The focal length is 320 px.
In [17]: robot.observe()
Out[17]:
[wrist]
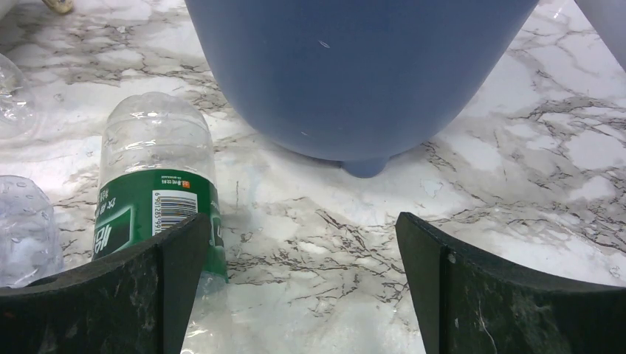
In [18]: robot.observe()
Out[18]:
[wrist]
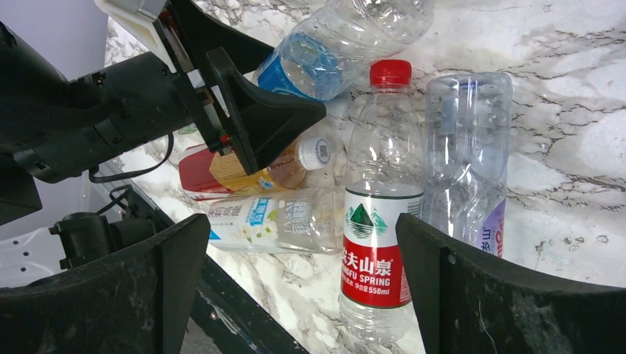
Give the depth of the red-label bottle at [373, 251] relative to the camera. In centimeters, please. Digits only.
24.5
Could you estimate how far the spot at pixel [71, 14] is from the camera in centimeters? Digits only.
54.7
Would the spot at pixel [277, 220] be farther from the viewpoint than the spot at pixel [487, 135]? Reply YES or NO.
YES
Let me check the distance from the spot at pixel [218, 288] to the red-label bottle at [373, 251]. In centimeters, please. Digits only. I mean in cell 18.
30.9
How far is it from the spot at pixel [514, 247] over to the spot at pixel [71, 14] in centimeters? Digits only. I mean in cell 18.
73.3
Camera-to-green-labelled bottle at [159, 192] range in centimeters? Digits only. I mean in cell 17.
15.8
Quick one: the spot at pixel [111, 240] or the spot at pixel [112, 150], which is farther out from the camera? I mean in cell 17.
spot at pixel [112, 150]
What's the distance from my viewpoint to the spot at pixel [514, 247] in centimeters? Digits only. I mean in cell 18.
24.5
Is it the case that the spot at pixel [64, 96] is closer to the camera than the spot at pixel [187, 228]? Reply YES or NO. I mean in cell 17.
NO
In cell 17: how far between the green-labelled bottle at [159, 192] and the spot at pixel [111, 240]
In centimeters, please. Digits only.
3.0
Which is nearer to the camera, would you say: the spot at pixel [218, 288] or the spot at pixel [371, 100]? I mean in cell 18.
spot at pixel [371, 100]
